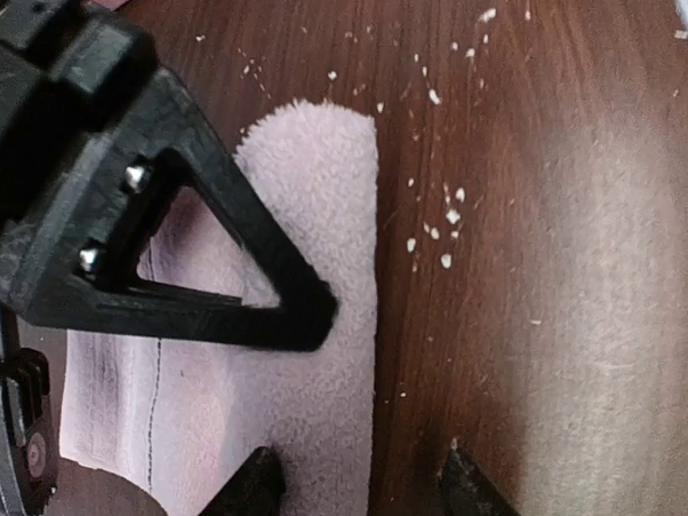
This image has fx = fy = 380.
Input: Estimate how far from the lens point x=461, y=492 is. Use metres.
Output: The depth is 0.070 m.
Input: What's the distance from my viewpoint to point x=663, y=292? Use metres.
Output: Roughly 0.094 m from the viewpoint.
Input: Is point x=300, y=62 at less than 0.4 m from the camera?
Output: yes
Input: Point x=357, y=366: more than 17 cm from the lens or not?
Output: no
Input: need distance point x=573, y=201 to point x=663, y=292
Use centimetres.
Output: About 4.3 cm apart.
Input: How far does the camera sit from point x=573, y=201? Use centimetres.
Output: About 11.0 cm from the camera.
